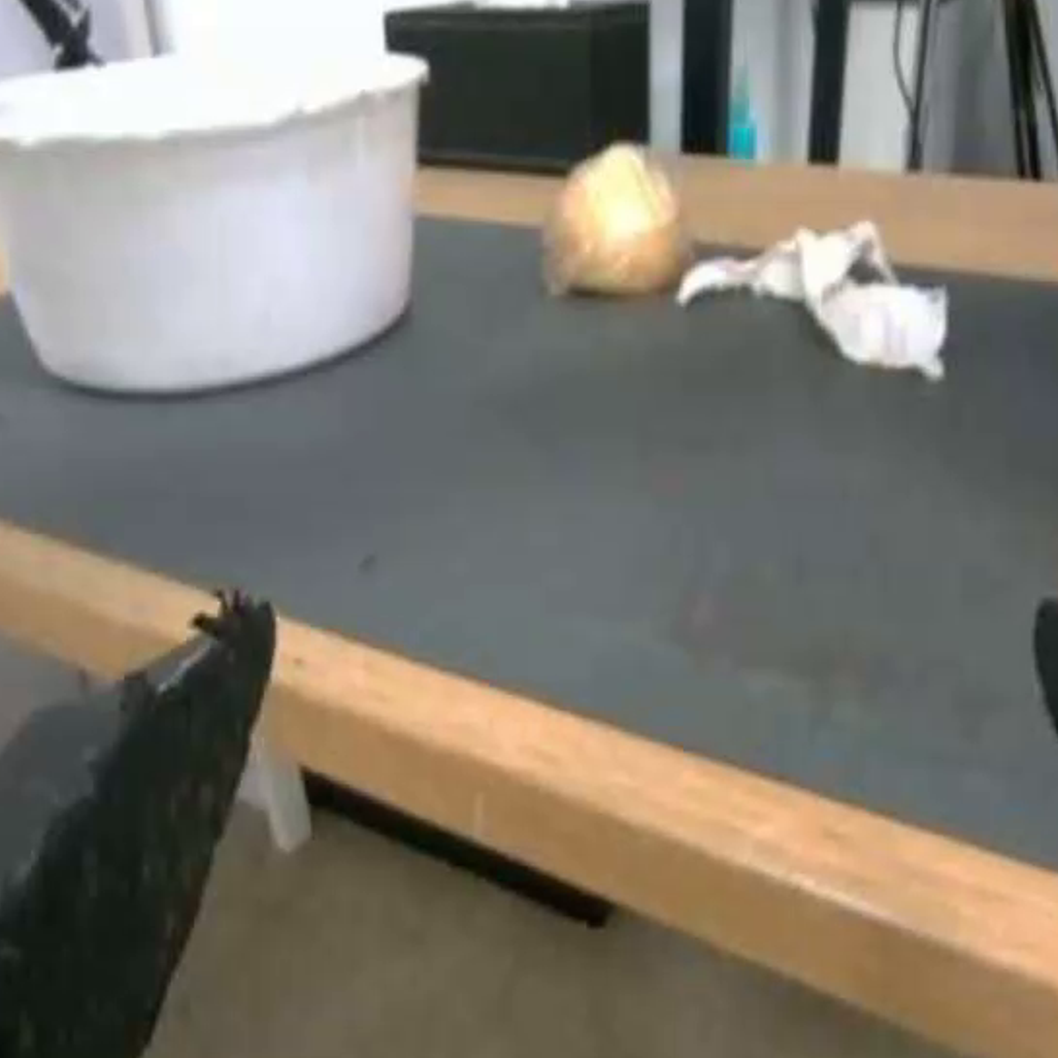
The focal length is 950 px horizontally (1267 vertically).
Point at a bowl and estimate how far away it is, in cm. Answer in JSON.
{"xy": [195, 208], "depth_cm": 39.0}
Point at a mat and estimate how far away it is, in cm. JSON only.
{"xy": [670, 515], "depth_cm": 33.9}
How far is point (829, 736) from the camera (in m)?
0.250
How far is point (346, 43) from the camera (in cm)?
96.7
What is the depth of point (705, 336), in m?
0.473
